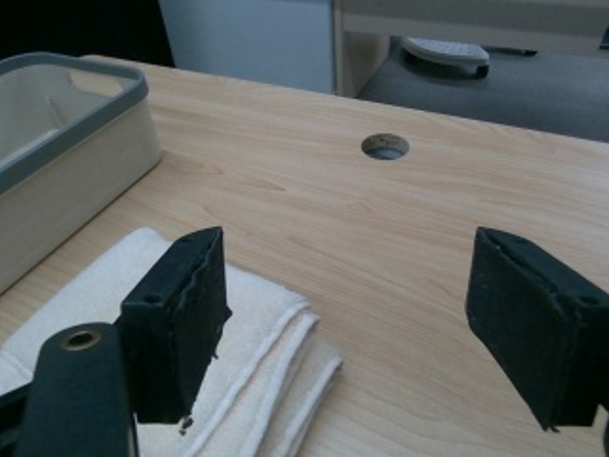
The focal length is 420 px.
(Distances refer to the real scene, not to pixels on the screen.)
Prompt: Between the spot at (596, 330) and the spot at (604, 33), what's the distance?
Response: Approximately 140.0 cm.

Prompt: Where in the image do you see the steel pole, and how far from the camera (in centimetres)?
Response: Can't see any steel pole.

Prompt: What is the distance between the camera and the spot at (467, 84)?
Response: Approximately 171.8 cm.

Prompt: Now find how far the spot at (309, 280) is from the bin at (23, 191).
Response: Approximately 22.1 cm.

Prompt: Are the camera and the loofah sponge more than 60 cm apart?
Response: No loofah sponge visible.

